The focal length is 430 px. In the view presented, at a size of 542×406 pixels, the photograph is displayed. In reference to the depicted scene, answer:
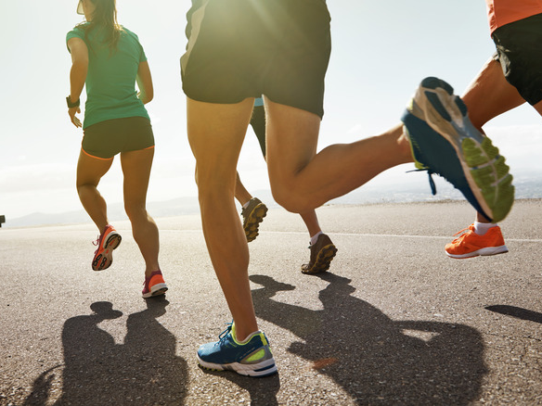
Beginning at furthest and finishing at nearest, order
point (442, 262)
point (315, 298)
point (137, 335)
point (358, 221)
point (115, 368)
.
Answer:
1. point (358, 221)
2. point (442, 262)
3. point (315, 298)
4. point (137, 335)
5. point (115, 368)

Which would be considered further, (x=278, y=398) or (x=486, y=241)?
(x=486, y=241)

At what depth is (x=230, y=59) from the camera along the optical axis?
1611mm

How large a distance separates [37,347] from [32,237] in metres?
7.72

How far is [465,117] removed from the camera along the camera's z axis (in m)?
1.41

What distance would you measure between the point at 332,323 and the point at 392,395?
74 cm

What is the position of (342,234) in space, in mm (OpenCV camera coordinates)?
(954, 414, 5708)

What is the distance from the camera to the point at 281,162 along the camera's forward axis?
1.78 m

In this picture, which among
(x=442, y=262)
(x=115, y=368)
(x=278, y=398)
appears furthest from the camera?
(x=442, y=262)

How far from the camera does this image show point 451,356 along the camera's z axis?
1.67 metres

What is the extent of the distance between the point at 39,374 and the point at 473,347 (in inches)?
70.3

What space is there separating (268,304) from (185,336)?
65 centimetres

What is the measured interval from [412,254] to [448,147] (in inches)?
106

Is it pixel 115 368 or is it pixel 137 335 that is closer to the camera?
pixel 115 368

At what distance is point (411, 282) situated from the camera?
2.90m

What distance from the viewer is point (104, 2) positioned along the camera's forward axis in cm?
299

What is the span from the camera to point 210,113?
5.21ft

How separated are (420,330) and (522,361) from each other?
454mm

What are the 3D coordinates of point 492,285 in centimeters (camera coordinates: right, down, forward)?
(137, 51, 269)

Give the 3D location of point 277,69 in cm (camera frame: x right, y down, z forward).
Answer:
(3, -54, 172)

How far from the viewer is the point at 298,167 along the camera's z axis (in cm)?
175

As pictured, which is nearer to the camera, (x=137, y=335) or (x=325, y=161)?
(x=325, y=161)

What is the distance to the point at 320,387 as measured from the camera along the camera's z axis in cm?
149
